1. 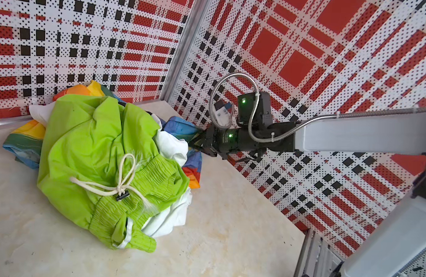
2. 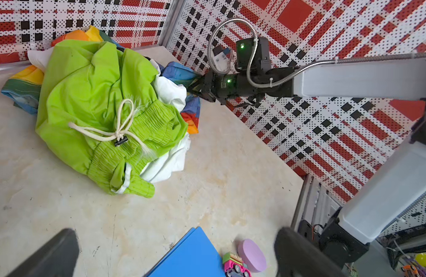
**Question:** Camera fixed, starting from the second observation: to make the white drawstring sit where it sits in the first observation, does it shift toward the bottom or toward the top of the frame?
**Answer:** Toward the bottom.

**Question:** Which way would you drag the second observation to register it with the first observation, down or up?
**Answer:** Down.

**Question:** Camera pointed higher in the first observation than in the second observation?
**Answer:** Yes.

